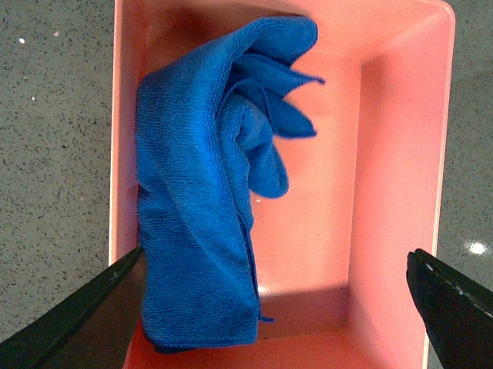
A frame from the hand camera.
### How far does the TCP still need to travel forward to reach the level of the blue towel at <193, 193>?
A. 115 mm
B. 59 mm
A

### What about the salmon-pink bin at <393, 154>, within 500 mm of the jaw tips?
A. Yes
B. No
A

### To get my fingers lined up with the blue towel at <193, 193>, which way and how far do I move sideways?
A. left: 47 mm
B. right: 47 mm
A

